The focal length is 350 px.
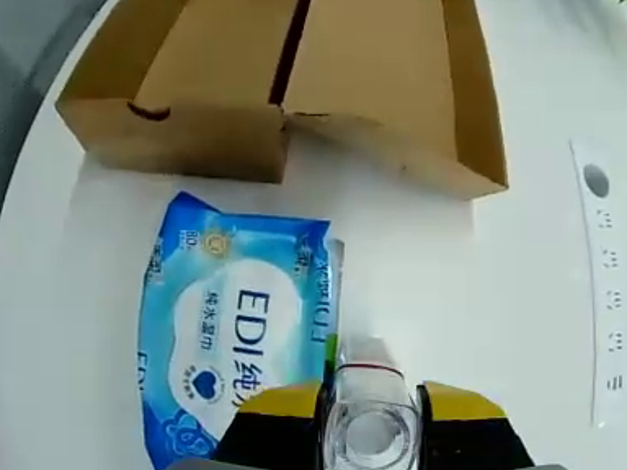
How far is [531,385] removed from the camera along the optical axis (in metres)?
0.215

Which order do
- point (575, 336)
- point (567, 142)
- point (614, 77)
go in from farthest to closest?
point (614, 77), point (567, 142), point (575, 336)

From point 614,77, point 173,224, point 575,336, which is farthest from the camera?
point 614,77

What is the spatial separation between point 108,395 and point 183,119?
19.7cm

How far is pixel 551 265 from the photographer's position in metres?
0.243

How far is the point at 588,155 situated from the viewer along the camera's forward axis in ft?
0.918

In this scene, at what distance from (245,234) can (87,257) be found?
14.2 cm

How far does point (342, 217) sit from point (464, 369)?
0.143 meters

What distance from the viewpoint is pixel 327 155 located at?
0.258 meters

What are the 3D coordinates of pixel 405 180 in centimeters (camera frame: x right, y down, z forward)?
(7.1, -4.2, 25.7)

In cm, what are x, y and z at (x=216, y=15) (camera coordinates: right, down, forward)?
(-11.0, -22.2, 29.5)

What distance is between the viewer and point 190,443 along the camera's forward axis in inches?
6.57

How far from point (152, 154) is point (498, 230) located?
0.880 ft

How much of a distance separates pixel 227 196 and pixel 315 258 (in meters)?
0.090

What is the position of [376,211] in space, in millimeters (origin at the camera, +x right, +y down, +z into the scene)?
(46, -17, 249)

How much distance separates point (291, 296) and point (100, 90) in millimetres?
205

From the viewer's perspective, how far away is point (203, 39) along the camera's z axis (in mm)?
285

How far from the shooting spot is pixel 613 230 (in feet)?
0.843

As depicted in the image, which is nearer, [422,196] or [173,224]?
[173,224]

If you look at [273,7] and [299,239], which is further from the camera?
[273,7]

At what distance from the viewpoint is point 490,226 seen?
25.0 centimetres

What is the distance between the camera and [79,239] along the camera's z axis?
23.0cm

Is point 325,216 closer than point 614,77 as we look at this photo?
Yes
